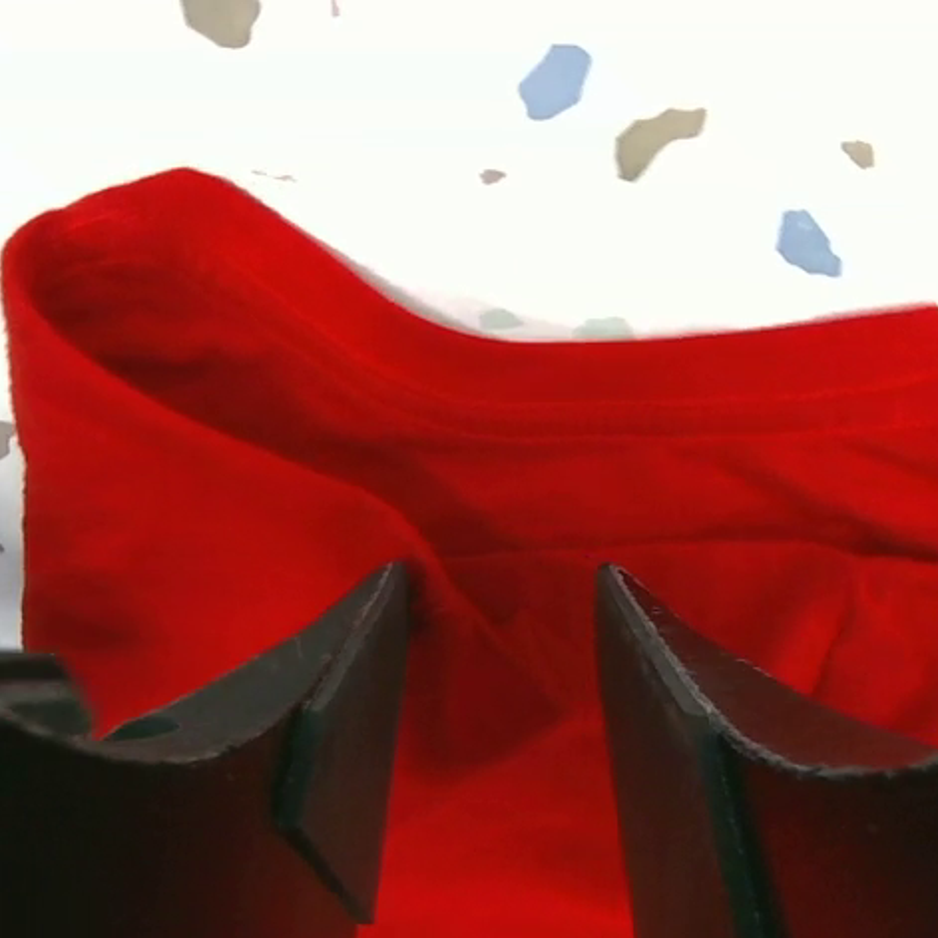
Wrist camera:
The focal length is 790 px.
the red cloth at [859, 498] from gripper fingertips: 70 millimetres
